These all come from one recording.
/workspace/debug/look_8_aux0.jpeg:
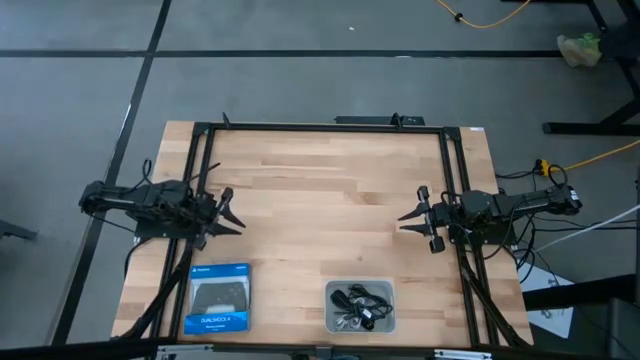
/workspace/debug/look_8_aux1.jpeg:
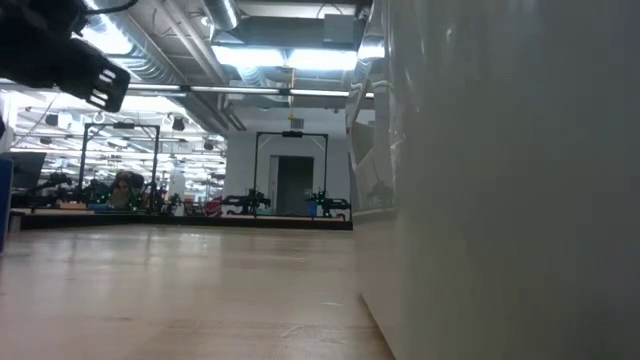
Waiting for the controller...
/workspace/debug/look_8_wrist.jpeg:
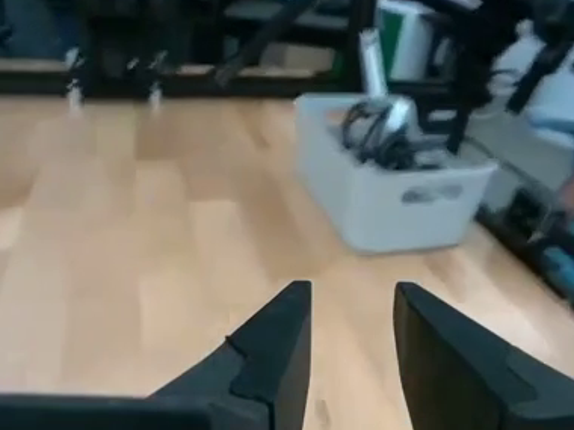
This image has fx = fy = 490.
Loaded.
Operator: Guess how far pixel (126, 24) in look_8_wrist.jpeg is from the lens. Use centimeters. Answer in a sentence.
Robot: The depth is 66.4 cm.
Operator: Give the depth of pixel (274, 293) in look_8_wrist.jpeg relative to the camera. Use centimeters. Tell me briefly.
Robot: 36.6 cm.
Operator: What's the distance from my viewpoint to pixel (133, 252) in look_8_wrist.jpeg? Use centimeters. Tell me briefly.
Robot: Maybe 40.0 cm.
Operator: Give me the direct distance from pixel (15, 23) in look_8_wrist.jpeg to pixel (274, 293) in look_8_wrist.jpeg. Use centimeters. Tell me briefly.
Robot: Estimated: 319.6 cm.
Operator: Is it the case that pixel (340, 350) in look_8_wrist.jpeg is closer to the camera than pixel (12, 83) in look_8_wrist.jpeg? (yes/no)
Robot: yes
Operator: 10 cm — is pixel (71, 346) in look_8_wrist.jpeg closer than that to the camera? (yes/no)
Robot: no
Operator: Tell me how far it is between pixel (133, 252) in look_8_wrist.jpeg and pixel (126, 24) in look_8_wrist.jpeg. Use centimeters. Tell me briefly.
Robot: 40.0 cm
